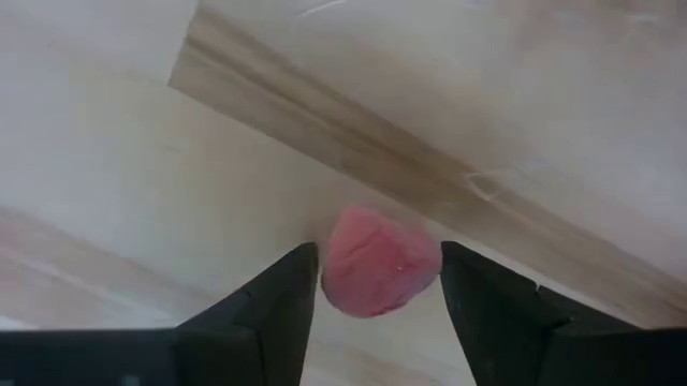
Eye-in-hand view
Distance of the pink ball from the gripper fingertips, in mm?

15 millimetres

